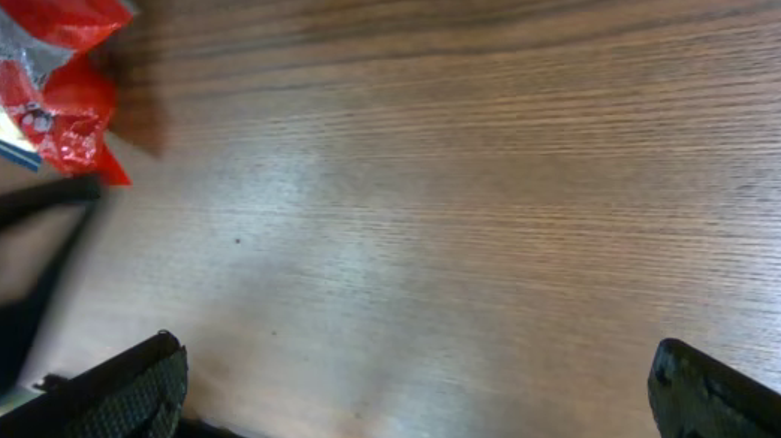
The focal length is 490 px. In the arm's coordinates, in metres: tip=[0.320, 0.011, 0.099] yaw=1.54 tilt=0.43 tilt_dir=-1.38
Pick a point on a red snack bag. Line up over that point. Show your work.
Red snack bag: at (33, 8)
Going straight down, the gripper lands at: (537, 147)
Offset right in the picture: about -0.191 m
Offset up in the picture: about 0.043 m
Picture right, in the arm's axes = (cos(yaw), sin(yaw)) = (cos(1.54), sin(1.54)) = (0.031, 1.000)
Picture up, in the arm's axes = (-sin(yaw), cos(yaw)) = (-1.000, 0.031)
Move = offset right * picture right + offset up * picture up = -0.191 * (0.031, 1.000) + 0.043 * (-1.000, 0.031) = (-0.049, -0.190) m
Target = tip + move = (0.320, 0.011) + (-0.049, -0.190) = (0.271, -0.179) m
Length of the move = sqrt((-0.049)^2 + (-0.190)^2) = 0.196 m
Already lined up (within 0.02 m)? 0.196 >= 0.02, so no
